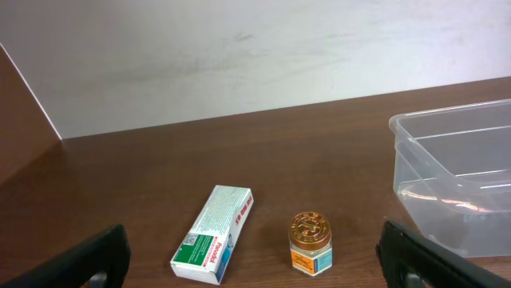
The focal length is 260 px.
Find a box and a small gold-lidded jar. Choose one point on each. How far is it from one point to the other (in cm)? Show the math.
Box: pixel (200, 261), depth ≈ 25.1 cm
Small gold-lidded jar: pixel (309, 229), depth ≈ 23.9 cm
Offset in the image plane ≈ 11.0 cm
Depth offset = 25.1 - 23.9 = 1.2 cm
Distance = √(offset in the image plane² + depth offset²) = √(11.0² + 1.2²) = 11.1 cm
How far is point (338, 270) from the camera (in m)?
0.252
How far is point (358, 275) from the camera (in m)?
0.244
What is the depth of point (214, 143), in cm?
52.1
